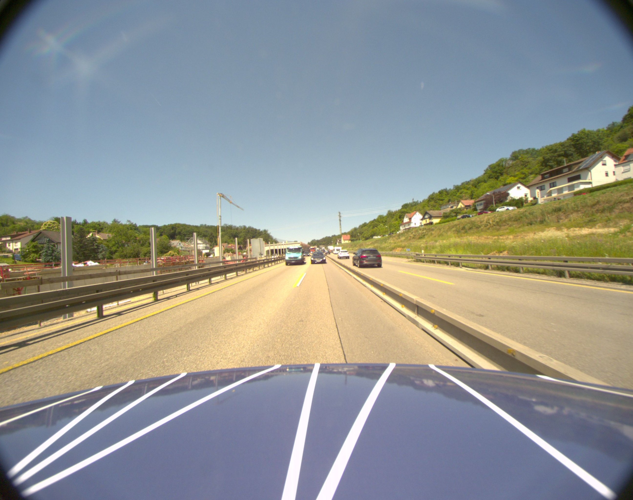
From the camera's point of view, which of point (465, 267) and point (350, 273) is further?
point (465, 267)

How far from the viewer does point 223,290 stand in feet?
33.7

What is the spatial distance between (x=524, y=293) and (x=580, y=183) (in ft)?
231

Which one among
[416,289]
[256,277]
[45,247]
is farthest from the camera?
[45,247]

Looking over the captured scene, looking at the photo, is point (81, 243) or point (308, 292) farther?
point (81, 243)

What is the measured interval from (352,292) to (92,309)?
7.51 m

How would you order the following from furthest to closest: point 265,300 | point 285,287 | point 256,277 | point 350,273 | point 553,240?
point 553,240
point 256,277
point 350,273
point 285,287
point 265,300

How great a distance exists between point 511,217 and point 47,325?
6092cm

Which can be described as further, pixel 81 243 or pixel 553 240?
pixel 81 243

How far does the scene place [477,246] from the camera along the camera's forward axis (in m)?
24.5

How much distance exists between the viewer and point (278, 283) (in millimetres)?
11796

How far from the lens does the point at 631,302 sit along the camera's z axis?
592 cm

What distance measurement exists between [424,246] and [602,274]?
99.3 feet

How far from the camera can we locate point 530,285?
8.82m

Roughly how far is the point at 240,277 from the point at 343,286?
8.51m

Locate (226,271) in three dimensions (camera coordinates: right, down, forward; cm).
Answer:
(-544, 114, 1321)

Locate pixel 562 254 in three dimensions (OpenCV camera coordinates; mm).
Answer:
(14099, 99, 12783)

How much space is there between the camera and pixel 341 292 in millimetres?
8744

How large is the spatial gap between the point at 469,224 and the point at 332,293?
5974 centimetres

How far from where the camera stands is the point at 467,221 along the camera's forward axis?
189 ft

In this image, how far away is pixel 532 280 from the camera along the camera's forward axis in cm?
958

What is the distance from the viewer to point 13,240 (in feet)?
262

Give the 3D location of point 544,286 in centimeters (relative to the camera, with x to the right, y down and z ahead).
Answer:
(855, 130, 840)
